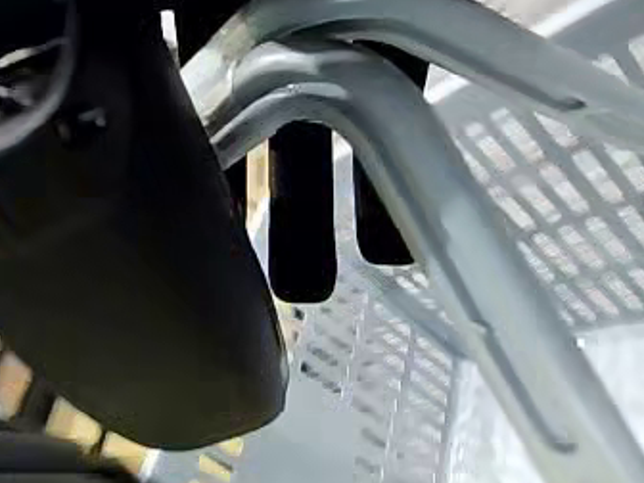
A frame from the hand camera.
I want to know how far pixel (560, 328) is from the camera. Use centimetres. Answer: That's 10cm.
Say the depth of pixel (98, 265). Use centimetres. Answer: 6cm, roughly.
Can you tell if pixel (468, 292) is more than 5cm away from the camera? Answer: Yes
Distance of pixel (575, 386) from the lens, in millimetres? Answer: 94mm from the camera.
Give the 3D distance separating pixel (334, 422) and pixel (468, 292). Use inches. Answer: Best guess: 12in.
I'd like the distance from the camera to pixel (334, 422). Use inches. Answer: Around 14in.
